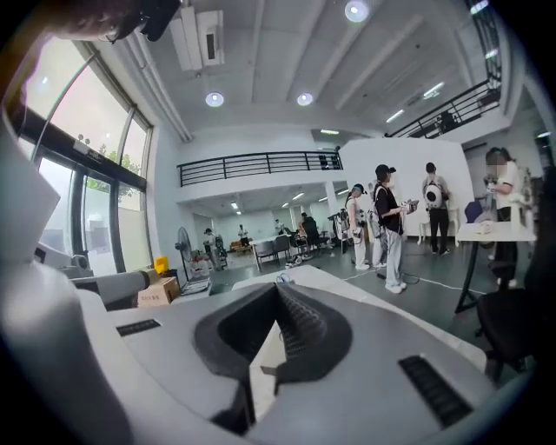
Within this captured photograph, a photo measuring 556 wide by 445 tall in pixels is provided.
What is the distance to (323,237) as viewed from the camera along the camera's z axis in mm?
3723

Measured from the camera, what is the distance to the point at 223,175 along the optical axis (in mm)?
4054

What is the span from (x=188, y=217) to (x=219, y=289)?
3.234 meters

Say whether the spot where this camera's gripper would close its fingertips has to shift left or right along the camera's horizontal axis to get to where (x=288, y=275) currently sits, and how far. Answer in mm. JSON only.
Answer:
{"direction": "right", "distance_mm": 86}

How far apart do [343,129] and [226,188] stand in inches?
225.28

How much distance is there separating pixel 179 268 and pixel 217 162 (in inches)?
137.02

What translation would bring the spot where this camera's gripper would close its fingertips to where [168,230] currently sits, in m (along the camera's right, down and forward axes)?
(-2.880, 0.261, 2.707)

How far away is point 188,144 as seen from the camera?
3769mm

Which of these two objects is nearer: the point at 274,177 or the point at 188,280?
the point at 188,280

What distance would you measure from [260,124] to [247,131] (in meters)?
0.557

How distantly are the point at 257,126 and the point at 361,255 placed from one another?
16.933 ft

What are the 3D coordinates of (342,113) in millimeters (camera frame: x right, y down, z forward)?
(3071, -5028, 4832)

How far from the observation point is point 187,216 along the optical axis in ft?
13.615

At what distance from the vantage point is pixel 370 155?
3.309 m

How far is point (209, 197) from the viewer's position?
12.736 ft

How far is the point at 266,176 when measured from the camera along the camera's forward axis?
164.39 inches

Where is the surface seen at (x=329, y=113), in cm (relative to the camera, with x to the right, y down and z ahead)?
(231.3, -474.8, 470.0)

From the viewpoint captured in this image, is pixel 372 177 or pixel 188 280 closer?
pixel 188 280

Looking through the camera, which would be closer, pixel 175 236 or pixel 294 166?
pixel 175 236

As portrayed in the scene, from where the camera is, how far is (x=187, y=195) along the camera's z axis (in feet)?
11.850

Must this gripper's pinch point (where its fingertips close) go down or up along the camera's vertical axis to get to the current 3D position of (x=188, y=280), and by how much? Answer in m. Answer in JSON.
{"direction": "down", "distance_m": 1.292}

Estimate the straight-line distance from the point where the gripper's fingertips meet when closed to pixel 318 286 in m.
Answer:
0.689

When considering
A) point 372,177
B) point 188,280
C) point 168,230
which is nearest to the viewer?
point 188,280

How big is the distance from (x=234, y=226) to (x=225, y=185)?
3.342 metres

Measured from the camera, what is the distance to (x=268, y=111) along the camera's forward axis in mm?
4256

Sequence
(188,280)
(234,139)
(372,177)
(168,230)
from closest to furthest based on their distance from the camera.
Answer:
(188,280)
(168,230)
(372,177)
(234,139)

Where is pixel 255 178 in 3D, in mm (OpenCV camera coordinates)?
(-731, -1311, 4109)
